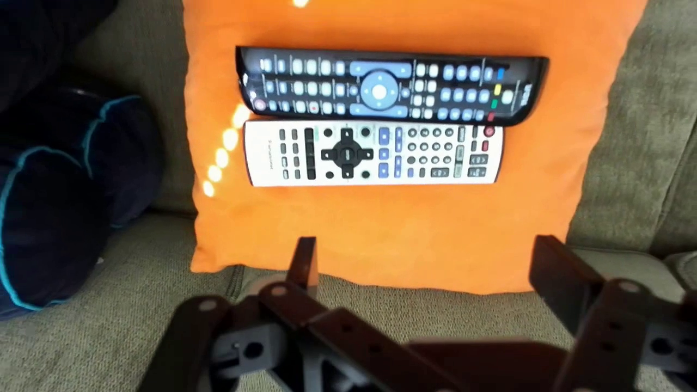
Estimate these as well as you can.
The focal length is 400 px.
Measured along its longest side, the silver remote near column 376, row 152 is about 0.198 m.
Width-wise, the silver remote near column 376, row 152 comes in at 0.051 m.
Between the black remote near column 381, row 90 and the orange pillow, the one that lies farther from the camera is the orange pillow.
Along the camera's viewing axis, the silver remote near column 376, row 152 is 0.309 m out.
